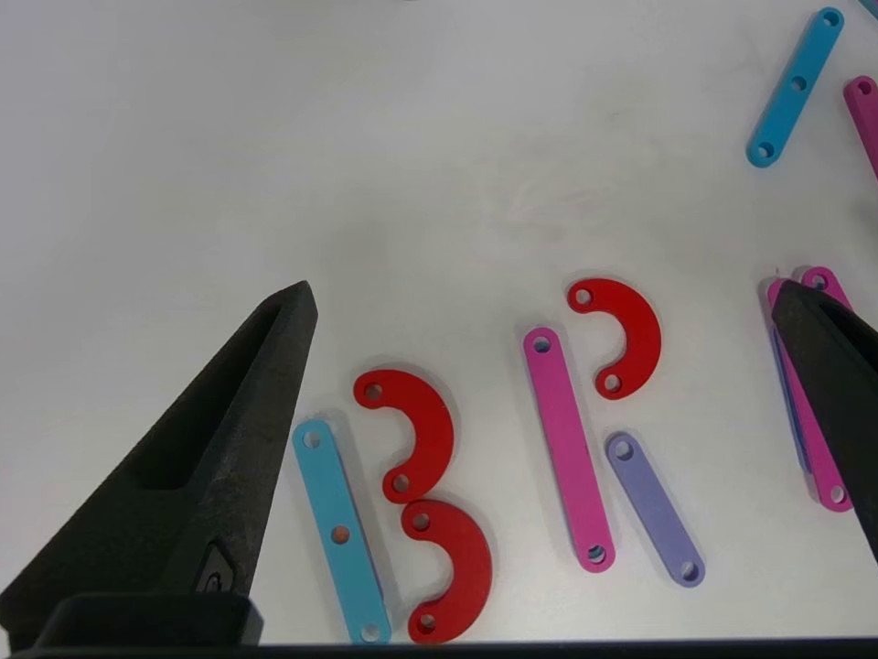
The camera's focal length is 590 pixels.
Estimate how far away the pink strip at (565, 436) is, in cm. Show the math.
Real size ≈ 13.2 cm
Edges: (537, 328), (600, 571)
Size in the image = √((600 - 537)² + (571 - 328)²) = 251 px
Distance from the camera = focal length · real size / size in the image = 590 · 13.2 / 251 = 31.0 cm
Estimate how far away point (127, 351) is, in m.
0.319
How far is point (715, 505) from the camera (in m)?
0.322
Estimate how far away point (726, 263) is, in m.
0.344
